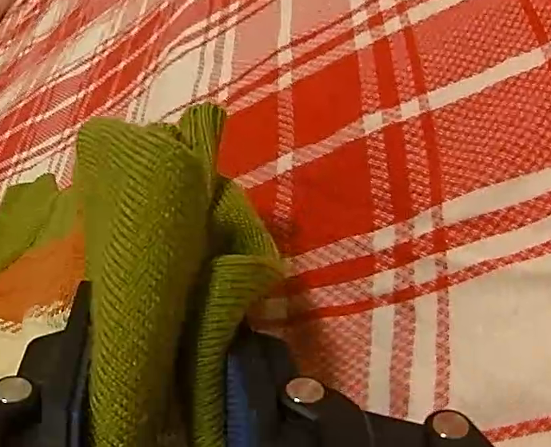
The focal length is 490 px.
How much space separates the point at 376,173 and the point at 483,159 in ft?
0.12

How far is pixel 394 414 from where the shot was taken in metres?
0.12

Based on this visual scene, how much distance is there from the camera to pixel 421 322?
0.13m

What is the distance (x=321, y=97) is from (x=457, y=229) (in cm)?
7.9

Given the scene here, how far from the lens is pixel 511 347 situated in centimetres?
11.2

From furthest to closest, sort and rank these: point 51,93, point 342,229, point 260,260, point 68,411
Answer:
point 51,93, point 342,229, point 260,260, point 68,411

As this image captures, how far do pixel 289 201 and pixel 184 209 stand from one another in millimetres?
87

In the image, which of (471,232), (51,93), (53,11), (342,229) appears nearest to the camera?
(471,232)

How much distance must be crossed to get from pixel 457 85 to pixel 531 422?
0.343 ft

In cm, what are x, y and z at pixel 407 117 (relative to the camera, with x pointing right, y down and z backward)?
(4.5, -3.4, -15.9)

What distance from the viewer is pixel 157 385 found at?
0.09 metres

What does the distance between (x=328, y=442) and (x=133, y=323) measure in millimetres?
40

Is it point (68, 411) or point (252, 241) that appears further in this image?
point (252, 241)

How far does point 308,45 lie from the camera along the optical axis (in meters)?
0.20

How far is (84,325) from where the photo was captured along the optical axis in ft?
0.30

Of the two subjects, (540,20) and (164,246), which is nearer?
(164,246)

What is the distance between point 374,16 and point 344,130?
5.5 cm

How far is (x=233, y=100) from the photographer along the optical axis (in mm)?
219

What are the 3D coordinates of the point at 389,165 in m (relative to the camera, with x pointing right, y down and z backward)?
(0.037, -0.018, -0.156)

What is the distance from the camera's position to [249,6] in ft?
0.82

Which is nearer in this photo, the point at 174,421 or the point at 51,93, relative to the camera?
the point at 174,421

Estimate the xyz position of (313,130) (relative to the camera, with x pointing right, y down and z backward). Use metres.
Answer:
(0.015, -0.034, -0.182)

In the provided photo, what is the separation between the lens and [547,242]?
0.12 m
